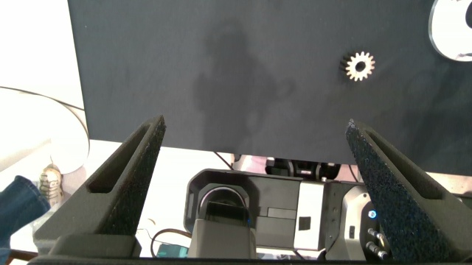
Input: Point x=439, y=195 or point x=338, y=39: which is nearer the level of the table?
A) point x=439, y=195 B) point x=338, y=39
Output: B
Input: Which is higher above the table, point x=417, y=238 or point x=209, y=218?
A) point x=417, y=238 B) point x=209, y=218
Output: A
